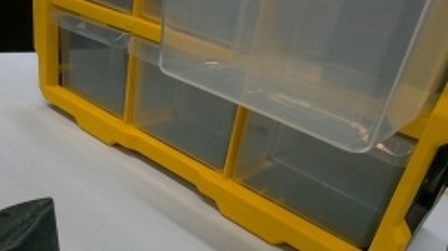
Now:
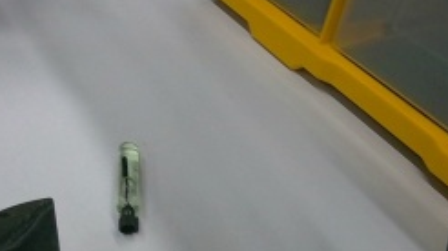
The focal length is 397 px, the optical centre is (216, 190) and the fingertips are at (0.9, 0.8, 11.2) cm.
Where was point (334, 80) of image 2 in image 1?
[137, 147]
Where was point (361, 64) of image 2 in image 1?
[155, 135]
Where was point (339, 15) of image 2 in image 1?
[132, 104]
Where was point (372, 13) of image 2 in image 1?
[162, 105]
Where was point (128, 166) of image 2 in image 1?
out of view
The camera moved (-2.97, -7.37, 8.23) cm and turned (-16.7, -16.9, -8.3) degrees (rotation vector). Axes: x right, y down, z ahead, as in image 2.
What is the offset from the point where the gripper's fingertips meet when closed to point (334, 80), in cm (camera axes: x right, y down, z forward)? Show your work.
Match in image 1: (137, 147)
Lens distortion: small
Without the rotation = (137, 147) rotated by (16.7, 16.9, 8.3) degrees = (271, 20)
Parallax in x = 271 - 334 = -63 px
Pixels from centre = 271 - 216 = 55 px
Depth = (focal length * move right - pixels from centre * move ahead) / parallax = (397 * (-2.97) - 55 * 8.23) / (-63) = (-1179.09 - 452.65) / (-63) = -1631.74 / (-63) = 25.9 cm
Right of the camera = (x - centre x) * depth / focal length = (334 - 216) * 25.9 / 397 = 7.7 cm
Down from the camera = (y - centre y) * depth / focal length = (80 - 190) * 25.9 / 397 = -7.2 cm
Offset = (right, down, depth) - fingertips = (7.7, -7.2, 25.9) - (0.9, 0.8, 11.2) = (6.8, -8.0, 14.7) cm
Would the fingertips close on that exact spot? no
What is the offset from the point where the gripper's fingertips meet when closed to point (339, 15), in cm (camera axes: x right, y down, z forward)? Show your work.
Match in image 1: (132, 104)
Lens distortion: small
Without the rotation = (132, 104) rotated by (16.7, 16.9, 8.3) degrees = (272, -31)
Parallax in x = 272 - 339 = -67 px
Pixels from centre = 272 - 216 = 56 px
Depth = (focal length * move right - pixels from centre * move ahead) / parallax = (397 * (-2.97) - 56 * 8.23) / (-67) = (-1179.09 - 460.88) / (-67) = -1639.97 / (-67) = 24.5 cm
Right of the camera = (x - centre x) * depth / focal length = (339 - 216) * 24.5 / 397 = 7.6 cm
Down from the camera = (y - centre y) * depth / focal length = (15 - 190) * 24.5 / 397 = -10.8 cm
Offset = (right, down, depth) - fingertips = (7.6, -10.8, 24.5) - (0.9, 0.8, 11.2) = (6.7, -11.6, 13.3) cm
Would the fingertips close on that exact spot? no
